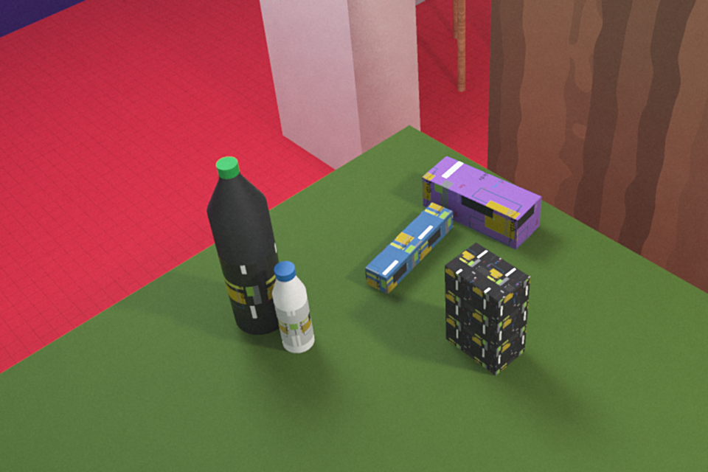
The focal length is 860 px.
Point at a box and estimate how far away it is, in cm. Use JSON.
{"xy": [483, 201], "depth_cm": 145.8}
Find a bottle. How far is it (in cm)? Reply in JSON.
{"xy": [244, 248], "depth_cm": 124.4}
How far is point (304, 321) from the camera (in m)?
1.30
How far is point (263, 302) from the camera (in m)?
1.33
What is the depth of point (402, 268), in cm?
141.9
